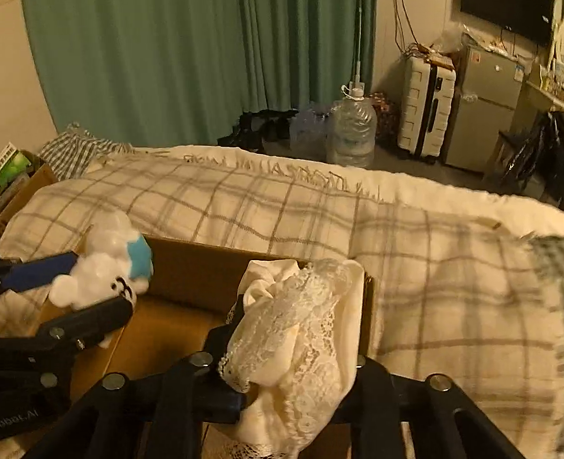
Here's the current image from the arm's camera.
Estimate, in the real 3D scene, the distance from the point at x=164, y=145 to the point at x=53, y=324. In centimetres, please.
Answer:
134.5 cm
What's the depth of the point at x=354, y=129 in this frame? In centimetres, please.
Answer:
141.8 cm
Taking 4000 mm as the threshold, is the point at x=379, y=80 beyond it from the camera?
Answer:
no
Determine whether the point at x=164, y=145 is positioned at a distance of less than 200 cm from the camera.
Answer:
yes
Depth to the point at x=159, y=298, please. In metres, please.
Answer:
0.271 m
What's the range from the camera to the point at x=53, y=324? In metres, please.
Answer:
0.093 m
